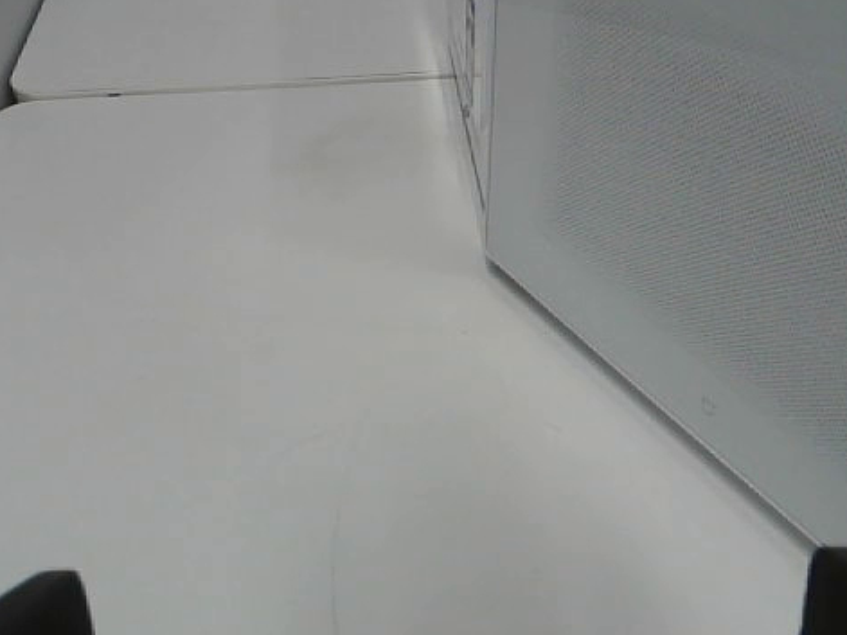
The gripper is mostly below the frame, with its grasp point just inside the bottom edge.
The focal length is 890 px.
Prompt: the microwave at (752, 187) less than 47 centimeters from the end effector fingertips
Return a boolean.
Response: true

